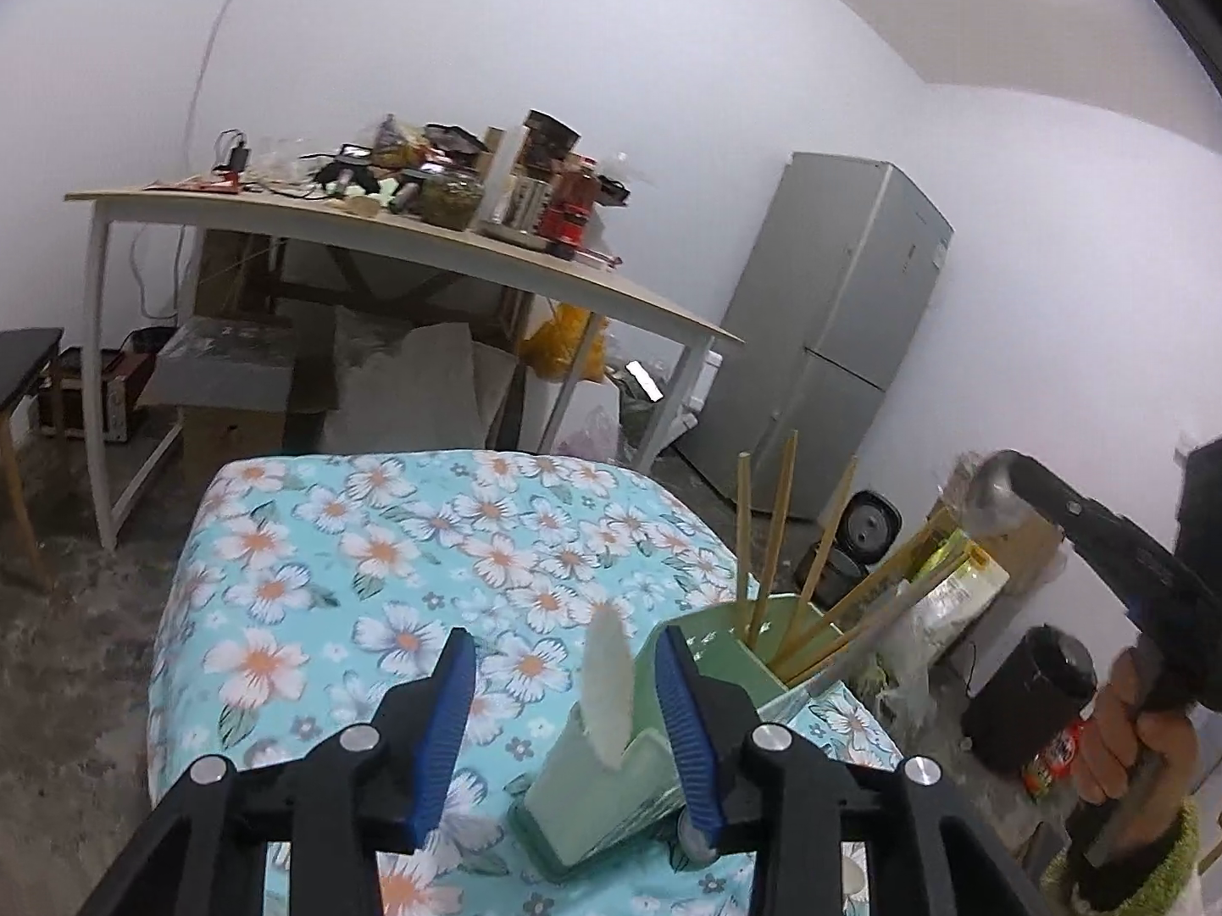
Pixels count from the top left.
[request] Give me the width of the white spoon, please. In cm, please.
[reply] ~1.9 cm
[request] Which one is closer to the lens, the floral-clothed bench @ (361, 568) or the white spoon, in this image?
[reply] the white spoon
